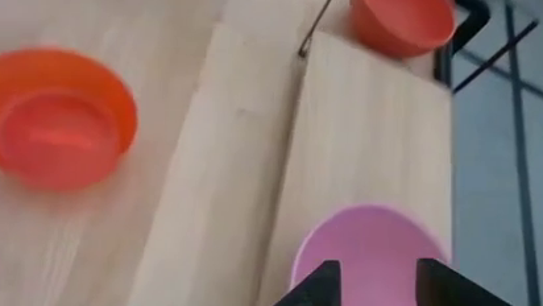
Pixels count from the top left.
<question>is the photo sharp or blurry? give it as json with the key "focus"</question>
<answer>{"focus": "blurry"}</answer>
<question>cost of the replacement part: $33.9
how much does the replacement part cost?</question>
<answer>the replacement part costs $33.9.</answer>
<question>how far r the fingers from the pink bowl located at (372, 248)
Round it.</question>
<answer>Roughly 0.26 meters.</answer>
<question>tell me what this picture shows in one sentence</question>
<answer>a blurry close view of a few brightly coloured bowls on pale wooden surfaces, with dark gripper fingers at the bottom and some thin dark bars on the right.</answer>
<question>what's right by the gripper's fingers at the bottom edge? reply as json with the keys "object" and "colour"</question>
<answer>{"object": "bowl", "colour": "pink"}</answer>
